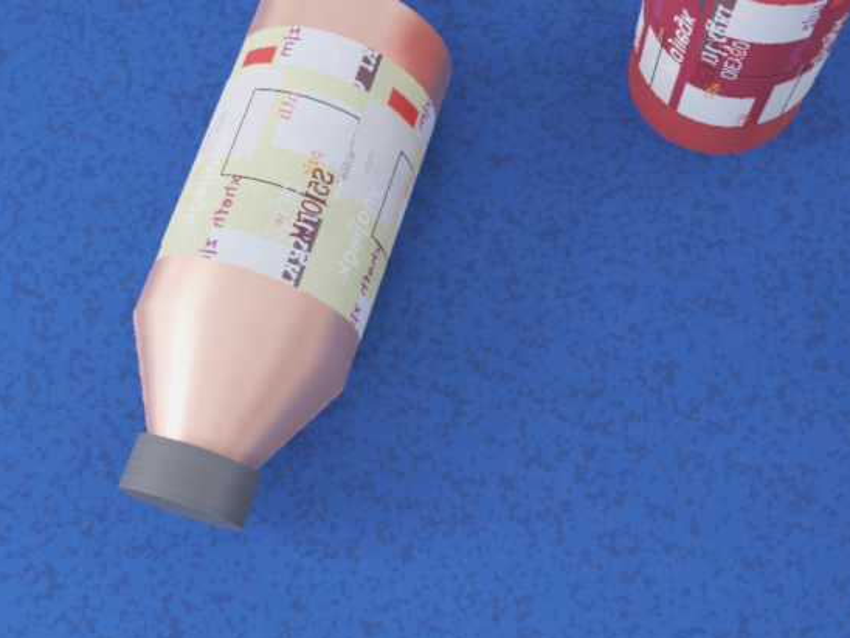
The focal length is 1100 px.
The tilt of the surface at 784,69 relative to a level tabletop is 90°.
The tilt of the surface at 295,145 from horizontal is 8°.
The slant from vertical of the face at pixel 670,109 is 1°.
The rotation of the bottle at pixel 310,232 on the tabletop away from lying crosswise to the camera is 73°.
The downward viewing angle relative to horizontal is 70°.
